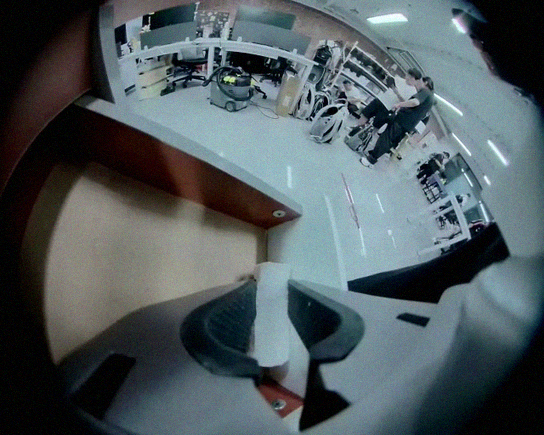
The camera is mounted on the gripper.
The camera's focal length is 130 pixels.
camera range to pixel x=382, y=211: 118.7 cm
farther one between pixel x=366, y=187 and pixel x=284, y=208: pixel x=366, y=187
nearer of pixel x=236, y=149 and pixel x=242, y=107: pixel x=236, y=149
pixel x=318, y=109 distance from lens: 144.2 cm
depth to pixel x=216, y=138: 97.7 cm
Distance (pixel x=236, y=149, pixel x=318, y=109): 145.1 cm
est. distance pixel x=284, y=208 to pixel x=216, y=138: 119.9 cm
